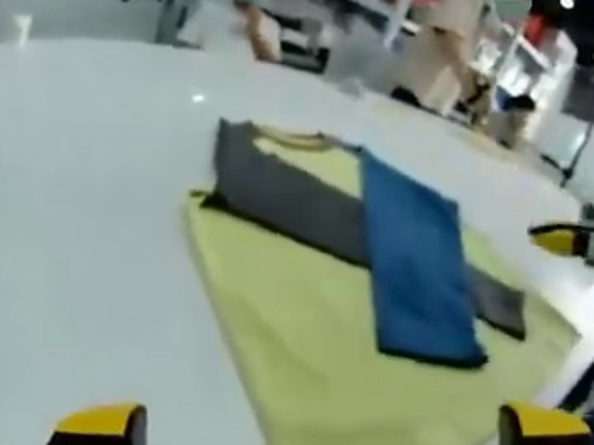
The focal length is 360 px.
> What's the camera depth reading for the yellow-green garment near 331,354?
7.8 inches, roughly.
> For this image, determine the depth of the grey sleeve near 291,194.
Somewhere near 13.4 inches.
> From the camera, how far is the blue sleeve near 417,263?
I'd say 12.2 inches.
> By what amount is the spot at pixel 238,196 deeper than the spot at pixel 53,378?
The spot at pixel 238,196 is farther by 6.8 inches.
> Check if the spot at pixel 412,107 is closer to camera than the spot at pixel 549,354.
no
> camera-to-spot at pixel 356,358 minus camera-to-spot at pixel 66,364?
Looks like 2.5 inches.
